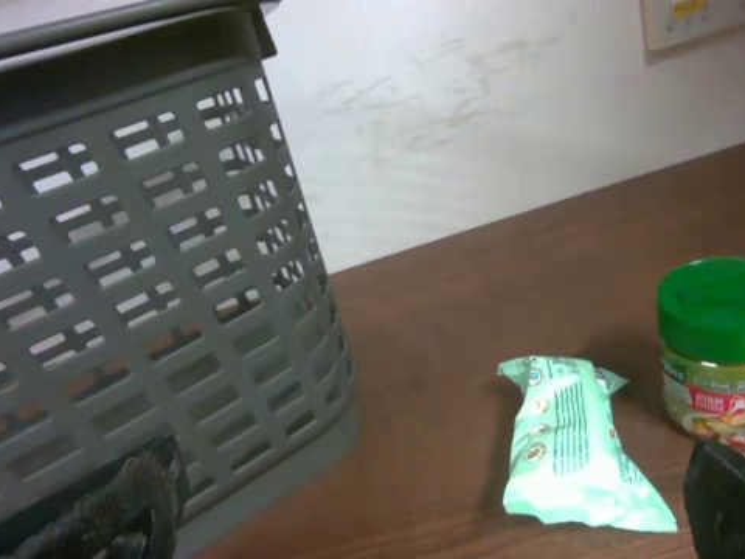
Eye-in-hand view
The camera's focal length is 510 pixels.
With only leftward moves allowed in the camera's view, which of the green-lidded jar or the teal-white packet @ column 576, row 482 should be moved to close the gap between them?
the green-lidded jar

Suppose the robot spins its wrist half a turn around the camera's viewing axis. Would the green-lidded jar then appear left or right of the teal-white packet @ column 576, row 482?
left

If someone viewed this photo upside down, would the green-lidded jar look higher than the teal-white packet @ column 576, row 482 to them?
no

